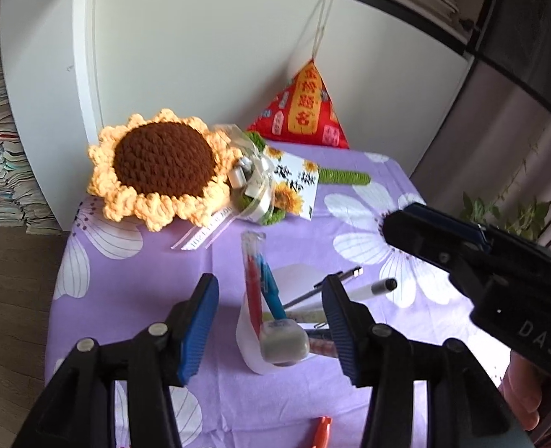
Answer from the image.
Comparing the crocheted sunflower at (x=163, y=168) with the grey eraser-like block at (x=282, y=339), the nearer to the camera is the grey eraser-like block.
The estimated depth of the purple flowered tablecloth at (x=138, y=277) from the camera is 24.6 centimeters.
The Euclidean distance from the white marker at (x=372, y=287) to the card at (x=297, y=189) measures 22.4 centimeters.
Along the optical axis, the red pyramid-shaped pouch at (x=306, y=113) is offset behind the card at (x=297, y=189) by 14.2 centimeters.
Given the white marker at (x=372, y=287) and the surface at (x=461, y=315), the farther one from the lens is the surface at (x=461, y=315).
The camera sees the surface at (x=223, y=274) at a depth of 27.4 centimeters.
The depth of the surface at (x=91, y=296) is 21.5 centimeters.
